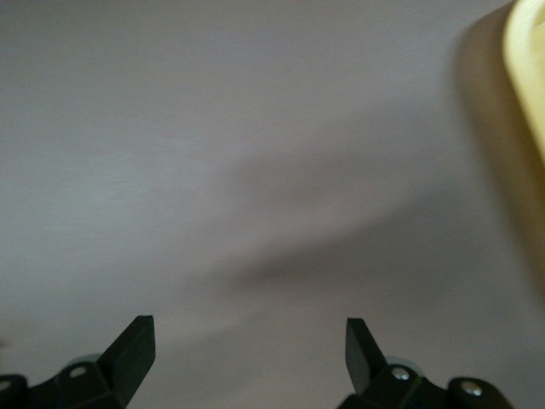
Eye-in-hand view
How far does the camera sit from the spot at (367, 204)?
9 inches
Distance of the spot at (524, 360) from the lens?
9 inches
How far is the spot at (360, 116) away from the spot at (173, 295)?
7 inches
how far away is the spot at (495, 138) from the camera in this shot
8 inches
need distance the spot at (524, 360) to the spot at (135, 152)
12 inches
What's the distance to the spot at (173, 295) from the camera position?
9 inches
depth from camera for the spot at (375, 41)
8 inches
